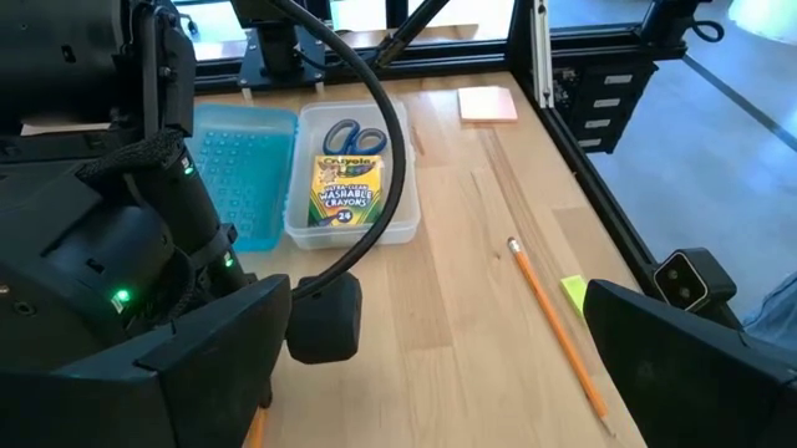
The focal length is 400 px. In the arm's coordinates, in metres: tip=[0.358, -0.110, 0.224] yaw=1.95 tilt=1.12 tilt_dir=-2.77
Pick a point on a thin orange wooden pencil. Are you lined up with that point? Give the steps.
Thin orange wooden pencil: pixel (595, 400)
Where the gripper would land if it went straight down: below the picture
Error right in the picture ≈ 0.140 m
Error up in the picture ≈ 0.057 m
Picture right, in the arm's axes = (cos(yaw), sin(yaw)) = (cos(1.95), sin(1.95)) = (-0.370, 0.929)
Picture up, in the arm's axes = (-sin(yaw), cos(yaw)) = (-0.929, -0.370)
Move = error right · picture right + error up · picture up = 0.140 · (-0.370, 0.929) + 0.057 · (-0.929, -0.370) = (-0.105, 0.109) m
Goal = tip + move = (0.358, -0.110) + (-0.105, 0.109) = (0.253, -0.001) m
Length of the move = √((-0.105)² + 0.109²) = 0.151 m
Lined up (within 0.02 m)? 0.151 ≥ 0.02, so no
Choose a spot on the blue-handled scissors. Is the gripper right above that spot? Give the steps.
Blue-handled scissors: pixel (346, 138)
Where the gripper would land if it went straight down: below the picture
Error right in the picture ≈ -0.080 m
Error up in the picture ≈ 0.373 m
Picture right, in the arm's axes = (cos(yaw), sin(yaw)) = (cos(1.95), sin(1.95)) = (-0.370, 0.929)
Picture up, in the arm's axes = (-sin(yaw), cos(yaw)) = (-0.929, -0.370)
Move = error right · picture right + error up · picture up = -0.080 · (-0.370, 0.929) + 0.373 · (-0.929, -0.370) = (-0.317, -0.212) m
Goal = tip + move = (0.358, -0.110) + (-0.317, -0.212) = (0.041, -0.322) m
Length of the move = √((-0.317)² + (-0.212)²) = 0.381 m
Lined up (within 0.02 m)? 0.381 ≥ 0.02, so no
